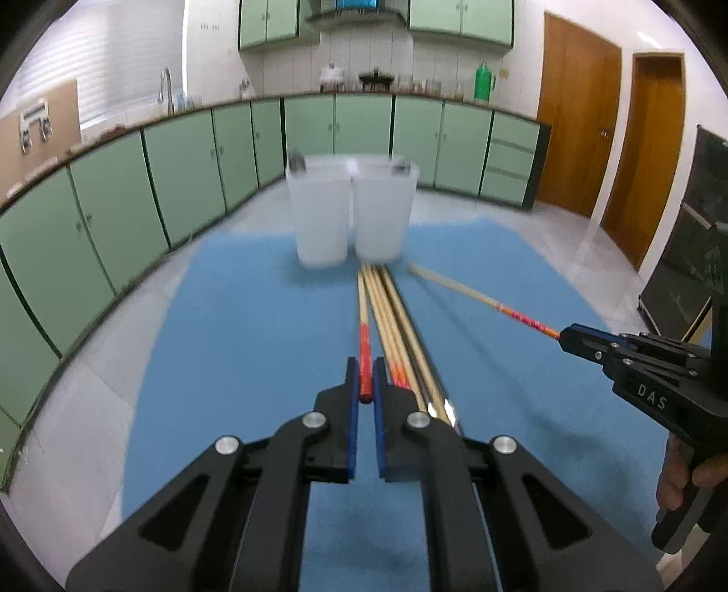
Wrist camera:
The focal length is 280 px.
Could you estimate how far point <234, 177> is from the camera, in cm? 155.8 cm
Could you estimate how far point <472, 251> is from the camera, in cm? 38.9 cm
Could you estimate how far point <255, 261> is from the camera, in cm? 35.1 cm
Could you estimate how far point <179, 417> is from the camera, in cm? 18.2 cm
